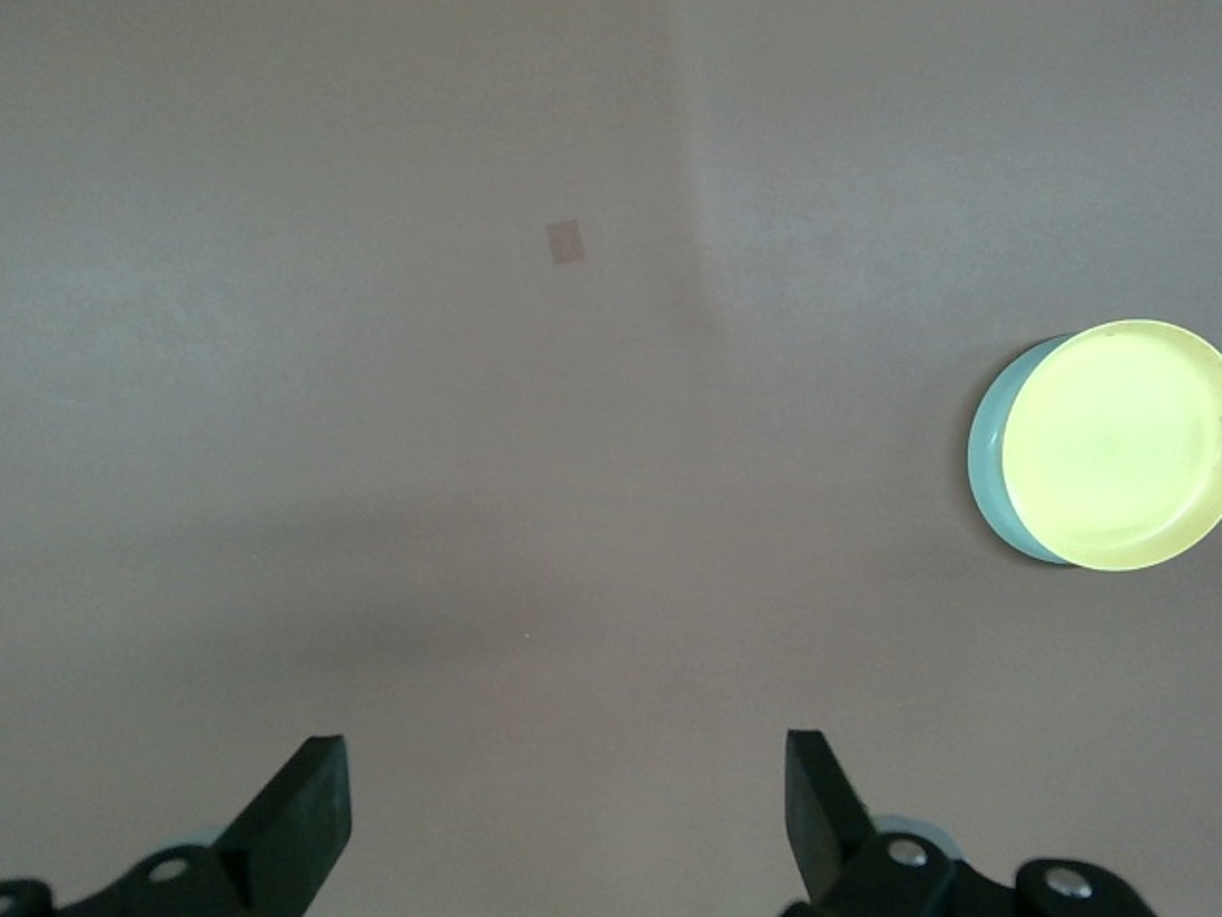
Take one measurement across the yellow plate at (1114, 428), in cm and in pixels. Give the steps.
Physical size ≈ 18.4 cm
Opposite edges: (1112, 323), (1112, 568)
Size in the image = 568 - 323 = 245 px
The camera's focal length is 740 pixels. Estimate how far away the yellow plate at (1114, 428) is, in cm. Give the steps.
Depth = focal length · physical size / size in the image = 740 · 18.4 / 245 = 55.6 cm
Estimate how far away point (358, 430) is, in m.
0.564
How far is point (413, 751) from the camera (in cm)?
60.0
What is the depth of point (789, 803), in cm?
14.5
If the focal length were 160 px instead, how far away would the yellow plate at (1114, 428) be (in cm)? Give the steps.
Depth = focal length · physical size / size in the image = 160 · 18.4 / 245 = 12.0 cm
